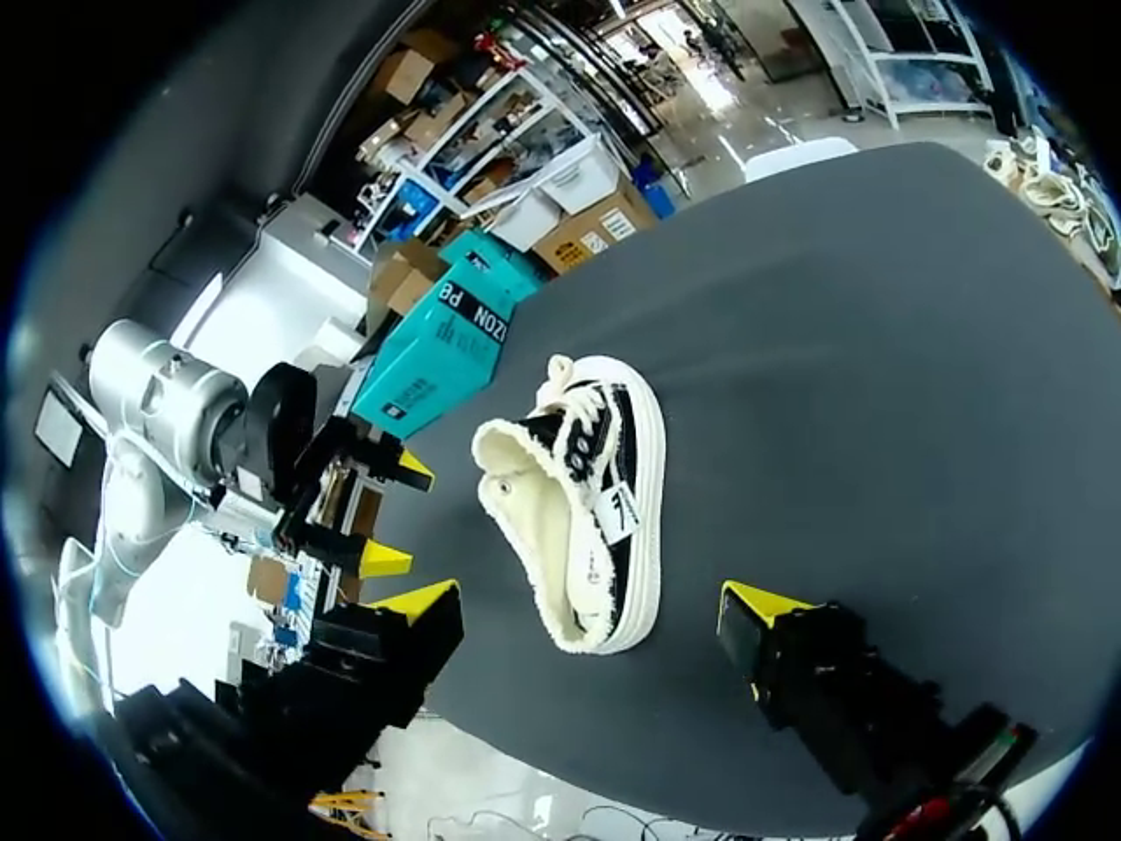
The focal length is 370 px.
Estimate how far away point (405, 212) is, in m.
2.52
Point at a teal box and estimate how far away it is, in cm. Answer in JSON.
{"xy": [442, 354], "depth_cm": 52.4}
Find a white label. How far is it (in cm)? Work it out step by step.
Location: (617, 515)
Edges: (606, 489), (628, 537)
Size in the image = √((628 - 606)² + (537 - 489)²) = 53 px
True size ≈ 3.5 cm
Distance from the camera = focal length · true size / size in the image = 370 · 3.5 / 53 = 24.4 cm
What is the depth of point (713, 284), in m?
0.35
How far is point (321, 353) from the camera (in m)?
2.60
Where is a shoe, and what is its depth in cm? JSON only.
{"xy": [570, 489], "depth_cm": 21.8}
